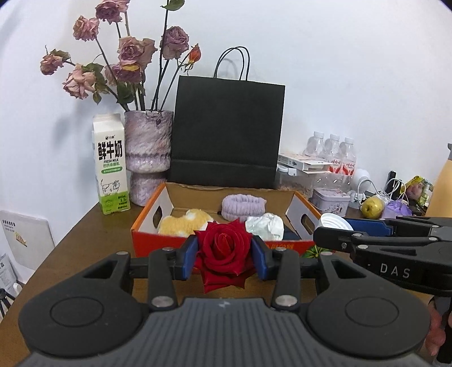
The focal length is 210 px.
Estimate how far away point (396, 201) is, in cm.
45.8
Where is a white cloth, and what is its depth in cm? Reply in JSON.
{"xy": [267, 226], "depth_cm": 37.1}
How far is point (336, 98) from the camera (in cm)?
56.6
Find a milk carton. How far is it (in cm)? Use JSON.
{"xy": [109, 129], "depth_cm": 40.5}
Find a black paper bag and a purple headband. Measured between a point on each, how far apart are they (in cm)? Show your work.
Black paper bag: at (226, 125), depth ≈ 47.0 cm
Purple headband: at (239, 205), depth ≈ 45.5 cm
Gap across the image ≈ 18.4 cm
Depth gap = 47.0 - 45.5 = 1.5 cm
Straight-line distance = √(gap across the image² + depth gap²) = √(18.4² + 1.5²) = 18.5 cm
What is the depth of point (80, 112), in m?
0.515
